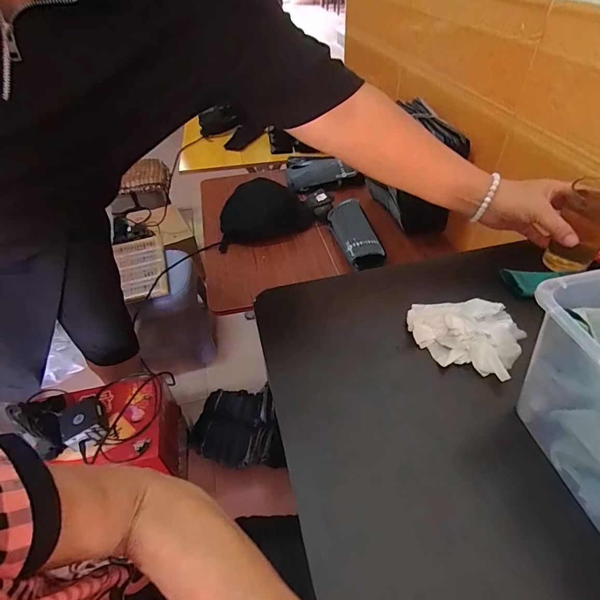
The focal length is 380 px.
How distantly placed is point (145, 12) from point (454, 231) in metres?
0.802

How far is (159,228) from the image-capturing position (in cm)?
164.2

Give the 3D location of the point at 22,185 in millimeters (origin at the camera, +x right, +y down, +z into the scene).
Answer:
(-352, -146, 484)

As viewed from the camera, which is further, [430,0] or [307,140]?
[430,0]

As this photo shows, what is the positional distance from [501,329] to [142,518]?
0.380 meters

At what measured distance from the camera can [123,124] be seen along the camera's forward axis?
47.2 centimetres

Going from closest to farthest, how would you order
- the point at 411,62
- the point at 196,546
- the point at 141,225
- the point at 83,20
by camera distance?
the point at 196,546, the point at 83,20, the point at 411,62, the point at 141,225

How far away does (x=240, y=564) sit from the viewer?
0.836 ft

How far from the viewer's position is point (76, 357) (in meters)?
1.272

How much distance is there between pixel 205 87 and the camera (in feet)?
1.547

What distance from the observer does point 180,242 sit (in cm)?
161.9

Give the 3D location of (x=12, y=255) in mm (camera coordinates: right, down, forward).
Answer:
(-513, -79, 681)

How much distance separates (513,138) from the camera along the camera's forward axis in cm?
65.6

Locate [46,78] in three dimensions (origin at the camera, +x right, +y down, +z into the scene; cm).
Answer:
(-26.7, -23.3, 40.2)

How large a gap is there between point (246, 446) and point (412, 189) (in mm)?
890

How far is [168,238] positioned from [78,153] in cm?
112.0

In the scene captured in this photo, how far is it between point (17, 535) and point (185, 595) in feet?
0.371

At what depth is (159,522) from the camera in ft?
0.924

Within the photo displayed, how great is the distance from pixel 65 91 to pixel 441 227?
0.817 m

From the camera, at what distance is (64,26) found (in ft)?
1.203

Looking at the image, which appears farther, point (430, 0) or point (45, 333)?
point (430, 0)

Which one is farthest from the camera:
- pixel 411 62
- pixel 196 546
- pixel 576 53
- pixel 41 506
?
pixel 411 62
